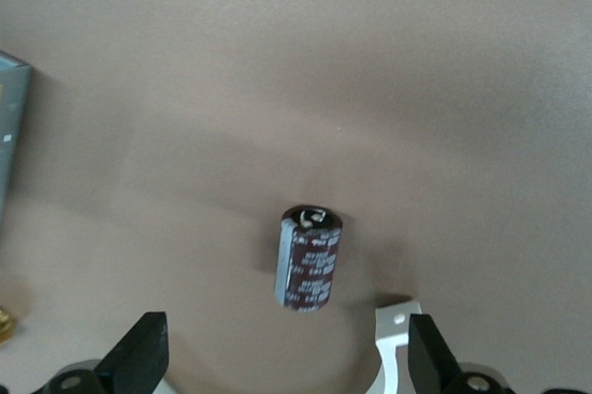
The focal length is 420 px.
**How long is the capacitor at x=312, y=229 in actual size?**
approx. 0.05 meters

**How wide is the capacitor at x=312, y=229, for grasping purposes?**
approx. 0.03 meters

